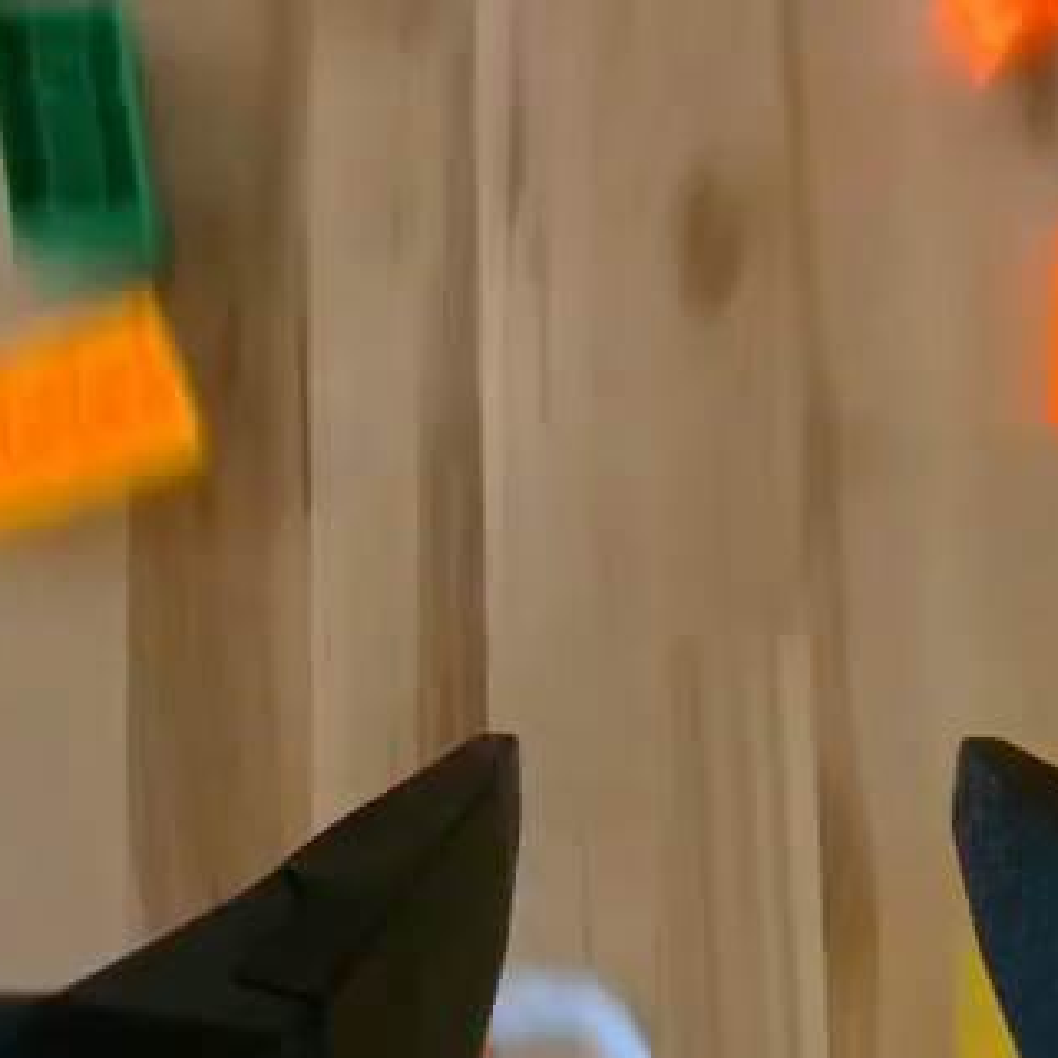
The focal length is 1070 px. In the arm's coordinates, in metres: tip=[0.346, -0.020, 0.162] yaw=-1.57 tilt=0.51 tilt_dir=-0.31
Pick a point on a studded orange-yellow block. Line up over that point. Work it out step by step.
Studded orange-yellow block: at (24, 434)
Where the gripper would land: (586, 767)
Offset right in the image ≈ -0.133 m
Offset up in the image ≈ 0.078 m
Image right, in the arm's axes = (cos(yaw), sin(yaw)) = (cos(-1.57), sin(-1.57)) = (0.001, -1.000)
Image up, in the arm's axes = (-sin(yaw), cos(yaw)) = (1.000, 0.001)
Move = offset right × image right + offset up × image up = -0.133 × (0.001, -1.000) + 0.078 × (1.000, 0.001) = (0.078, 0.133) m
Target = tip + move = (0.346, -0.020) + (0.078, 0.133) = (0.424, 0.113) m
Distance to move = √(0.078² + 0.133²) = 0.154 m
Lined up already (within 0.02 m)? 0.154 ≥ 0.02, so no
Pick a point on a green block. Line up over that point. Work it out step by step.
Green block: at (81, 200)
Where the gripper would land: (586, 767)
Offset right in the image ≈ -0.125 m
Offset up in the image ≈ 0.136 m
Image right, in the arm's axes = (cos(yaw), sin(yaw)) = (cos(-1.57), sin(-1.57)) = (0.001, -1.000)
Image up, in the arm's axes = (-sin(yaw), cos(yaw)) = (1.000, 0.001)
Move = offset right × image right + offset up × image up = -0.125 × (0.001, -1.000) + 0.136 × (1.000, 0.001) = (0.136, 0.125) m
Target = tip + move = (0.346, -0.020) + (0.136, 0.125) = (0.482, 0.105) m
Distance to move = √(0.136² + 0.125²) = 0.185 m
Lined up already (within 0.02 m)? 0.185 ≥ 0.02, so no
